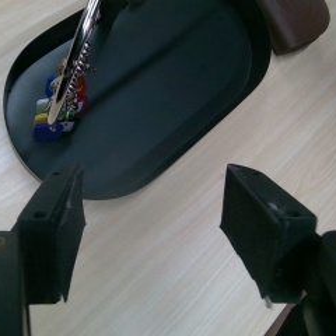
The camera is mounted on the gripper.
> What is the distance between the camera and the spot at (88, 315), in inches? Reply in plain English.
The spot at (88, 315) sits 9.9 in from the camera.
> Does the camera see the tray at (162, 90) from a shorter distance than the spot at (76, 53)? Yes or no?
No.
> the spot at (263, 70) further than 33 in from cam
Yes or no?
No.
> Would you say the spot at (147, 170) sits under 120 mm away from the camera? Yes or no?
No.
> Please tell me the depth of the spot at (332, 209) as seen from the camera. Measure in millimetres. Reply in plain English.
From where the picture was taken, the spot at (332, 209) is about 389 mm away.
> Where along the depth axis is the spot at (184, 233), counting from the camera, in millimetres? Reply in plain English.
From the lens, the spot at (184, 233) is about 301 mm away.
